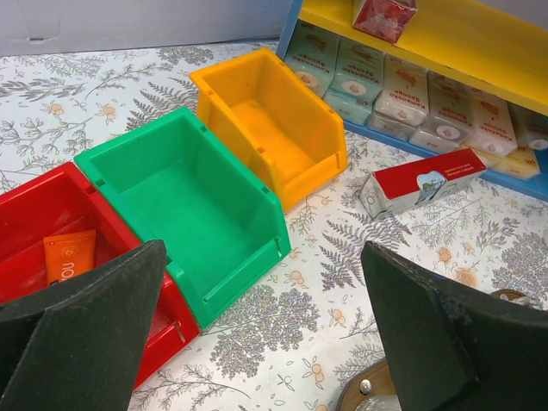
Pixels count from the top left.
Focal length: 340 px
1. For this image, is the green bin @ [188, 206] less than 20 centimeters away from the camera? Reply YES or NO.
NO
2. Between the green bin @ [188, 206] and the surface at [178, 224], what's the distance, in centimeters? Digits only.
2.4
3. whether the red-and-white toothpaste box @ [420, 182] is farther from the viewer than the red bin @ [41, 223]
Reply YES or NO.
YES
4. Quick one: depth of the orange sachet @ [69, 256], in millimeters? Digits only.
303
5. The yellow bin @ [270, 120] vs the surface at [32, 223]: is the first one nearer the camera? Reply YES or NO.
NO
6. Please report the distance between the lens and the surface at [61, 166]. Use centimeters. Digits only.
27.6
